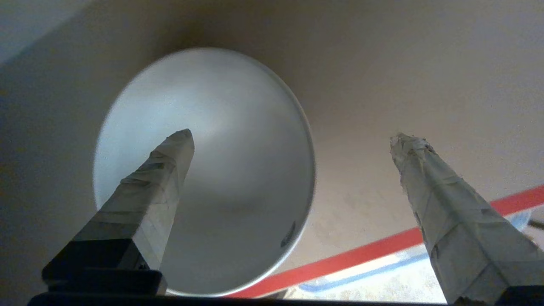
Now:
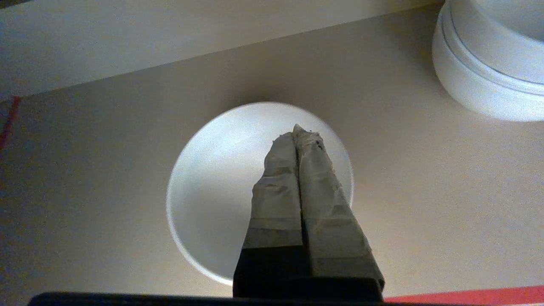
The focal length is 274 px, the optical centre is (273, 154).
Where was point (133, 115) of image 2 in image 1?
[54, 104]
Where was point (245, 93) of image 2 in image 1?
[169, 35]
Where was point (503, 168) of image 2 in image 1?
[513, 42]
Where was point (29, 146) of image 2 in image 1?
out of view
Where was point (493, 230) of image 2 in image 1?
[505, 127]
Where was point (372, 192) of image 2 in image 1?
[352, 120]
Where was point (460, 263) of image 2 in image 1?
[469, 178]
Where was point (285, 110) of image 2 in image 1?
[211, 52]
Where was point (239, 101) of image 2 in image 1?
[165, 48]
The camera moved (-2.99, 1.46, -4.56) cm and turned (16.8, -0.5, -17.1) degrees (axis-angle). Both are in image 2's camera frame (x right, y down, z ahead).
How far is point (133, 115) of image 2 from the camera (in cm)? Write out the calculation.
Same point in image 1: (54, 104)
Lens distortion: small
Corrected for the turn = (54, 104) rotated by (-16.8, 0.5, 17.1) degrees = (79, 125)
Disparity in x = 79 - 133 = -54 px
Pixels from centre = 79 - 273 = -194 px
Depth = (focal length * move right - pixels from centre * move ahead) / disparity = (274 * (-2.99) - (-194) * (-4.56)) / (-54) = (-819.26 - 884.64) / (-54) = -1703.9 / (-54) = 31.6 cm
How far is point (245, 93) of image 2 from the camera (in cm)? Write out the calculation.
Same point in image 1: (169, 35)
Lens distortion: small
Corrected for the turn = (169, 35) rotated by (-16.8, 0.5, 17.1) degrees = (205, 99)
Disparity in x = 205 - 245 = -40 px
Pixels from centre = 205 - 273 = -68 px
Depth = (focal length * move right - pixels from centre * move ahead) / disparity = (274 * (-2.99) - (-68) * (-4.56)) / (-40) = (-819.26 - 310.08) / (-40) = -1129.34 / (-40) = 28.2 cm
